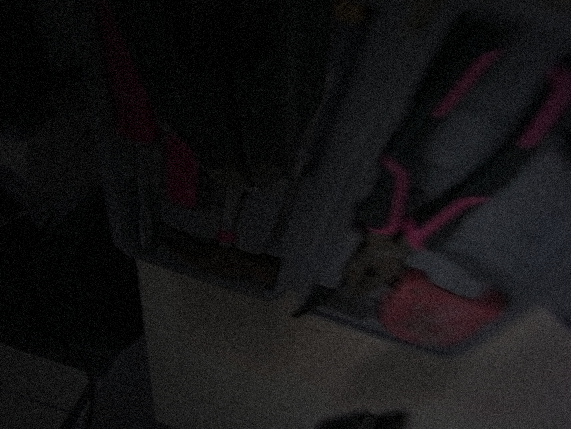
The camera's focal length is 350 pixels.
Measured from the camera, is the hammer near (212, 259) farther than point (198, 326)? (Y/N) N
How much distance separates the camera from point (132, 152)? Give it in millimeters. 184
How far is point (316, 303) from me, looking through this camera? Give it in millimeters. 221
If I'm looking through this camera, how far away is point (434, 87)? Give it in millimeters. 122
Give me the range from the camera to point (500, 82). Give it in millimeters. 119
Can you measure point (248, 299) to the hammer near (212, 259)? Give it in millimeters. 69
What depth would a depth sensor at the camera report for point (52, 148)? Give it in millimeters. 314
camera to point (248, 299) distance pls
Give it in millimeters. 272
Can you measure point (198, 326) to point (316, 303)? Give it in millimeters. 153
